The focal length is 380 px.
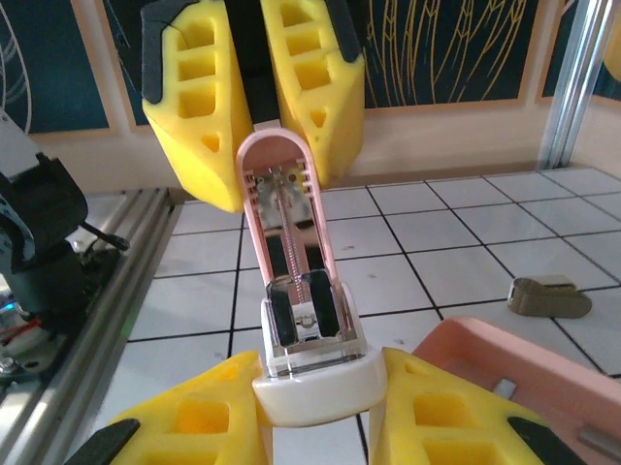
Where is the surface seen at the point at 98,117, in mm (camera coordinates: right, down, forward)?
(-341, -192, 613)

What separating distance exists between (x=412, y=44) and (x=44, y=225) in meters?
0.571

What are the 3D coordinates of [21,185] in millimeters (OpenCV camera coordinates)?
(-244, -43, 320)

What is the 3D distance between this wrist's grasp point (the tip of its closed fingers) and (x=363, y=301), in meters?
0.306

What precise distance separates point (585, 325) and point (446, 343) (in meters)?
0.150

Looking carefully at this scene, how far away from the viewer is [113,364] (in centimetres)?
33.9

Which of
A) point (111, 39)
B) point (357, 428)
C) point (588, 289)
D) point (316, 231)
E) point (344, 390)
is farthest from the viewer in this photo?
point (111, 39)

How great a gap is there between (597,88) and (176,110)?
2.535ft

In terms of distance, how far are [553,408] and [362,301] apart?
18.0 cm

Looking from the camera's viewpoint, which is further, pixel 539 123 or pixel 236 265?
pixel 539 123

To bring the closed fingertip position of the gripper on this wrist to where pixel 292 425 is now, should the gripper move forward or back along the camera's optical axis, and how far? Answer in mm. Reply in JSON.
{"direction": "back", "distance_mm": 24}

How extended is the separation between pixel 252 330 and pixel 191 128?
0.285 meters

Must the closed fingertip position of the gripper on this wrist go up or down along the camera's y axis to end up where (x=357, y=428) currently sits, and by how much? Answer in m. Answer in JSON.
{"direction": "down", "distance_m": 0.104}

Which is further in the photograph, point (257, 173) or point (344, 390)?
point (257, 173)

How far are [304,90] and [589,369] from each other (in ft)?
0.893

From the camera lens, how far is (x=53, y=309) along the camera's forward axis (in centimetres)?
37.6

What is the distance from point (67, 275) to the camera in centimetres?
37.6

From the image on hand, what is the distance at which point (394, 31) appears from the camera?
0.600 metres

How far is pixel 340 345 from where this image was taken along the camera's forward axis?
0.078 meters

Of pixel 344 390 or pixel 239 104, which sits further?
pixel 239 104

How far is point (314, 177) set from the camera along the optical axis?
104 mm

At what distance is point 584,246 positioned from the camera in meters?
0.457

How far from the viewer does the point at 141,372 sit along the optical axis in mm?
328

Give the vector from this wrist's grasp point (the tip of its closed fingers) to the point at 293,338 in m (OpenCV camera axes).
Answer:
(-0.005, -0.014, -0.016)

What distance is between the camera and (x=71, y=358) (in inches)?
13.47

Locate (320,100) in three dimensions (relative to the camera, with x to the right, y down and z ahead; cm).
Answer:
(0.3, -3.9, 10.9)

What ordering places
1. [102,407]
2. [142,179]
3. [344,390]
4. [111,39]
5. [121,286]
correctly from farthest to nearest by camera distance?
[142,179] > [111,39] > [121,286] > [102,407] > [344,390]
